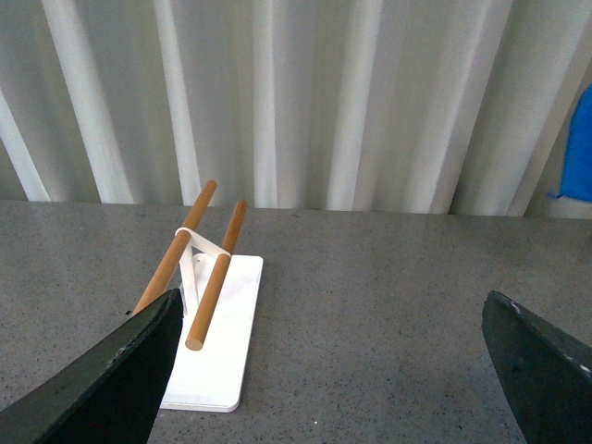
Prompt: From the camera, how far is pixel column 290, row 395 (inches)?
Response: Roughly 15.0 inches.

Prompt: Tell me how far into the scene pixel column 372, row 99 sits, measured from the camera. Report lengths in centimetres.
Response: Somewhere near 60.1 centimetres.

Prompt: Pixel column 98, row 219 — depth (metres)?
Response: Its depth is about 0.669 metres.

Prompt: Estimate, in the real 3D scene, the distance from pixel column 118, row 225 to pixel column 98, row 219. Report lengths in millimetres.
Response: Somewhere around 47 millimetres.

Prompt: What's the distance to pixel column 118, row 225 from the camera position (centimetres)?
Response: Around 65.6 centimetres.

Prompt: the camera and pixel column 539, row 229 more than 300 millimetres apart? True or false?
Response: True

